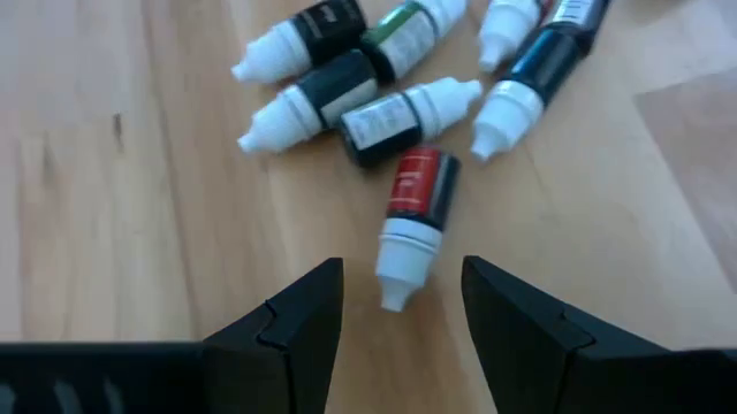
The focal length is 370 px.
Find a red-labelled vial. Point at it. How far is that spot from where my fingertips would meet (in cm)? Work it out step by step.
Where the fingertips would meet: at (405, 275), depth ~ 11.0 cm
Red-labelled vial: at (426, 178), depth ~ 10.7 cm
Ahead = object depth - fingertip depth = 10.7 - 11.0 = -0.3 cm
Right of the fingertips ~ 0.6 cm
Down from the fingertips ~ -2.8 cm
Straight-line distance = sqrt(ahead**2 + right**2 + down**2) = sqrt((-0.3)**2 + 0.6**2 + (-2.8)**2) = 2.9 cm
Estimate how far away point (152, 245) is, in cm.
12.3
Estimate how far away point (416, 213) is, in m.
0.105
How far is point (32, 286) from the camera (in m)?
0.121
